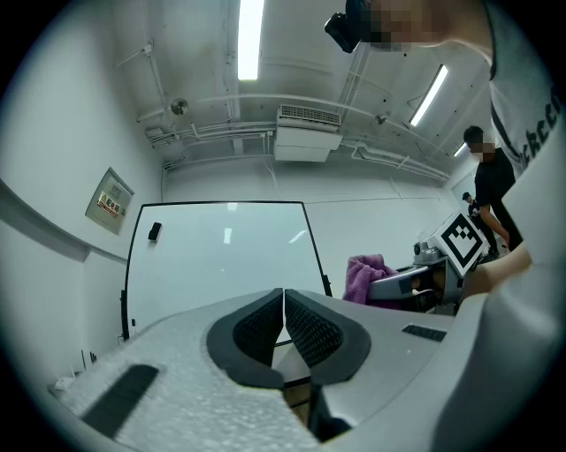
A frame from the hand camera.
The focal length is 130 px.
Prompt: Can you see the cloth?
Response: yep

Prompt: Now find how far the spot at pixel [204, 155] is from the spot at pixel [356, 286]. Use meters.
Response: roughly 2.63 m

Prompt: Does the camera see the spot at pixel [395, 145] from a shorter distance than the spot at pixel [298, 122]?
Response: nope

Prompt: How far away does the board seen at [225, 257] sit from the point where this was shot in meters?
Response: roughly 0.70 m

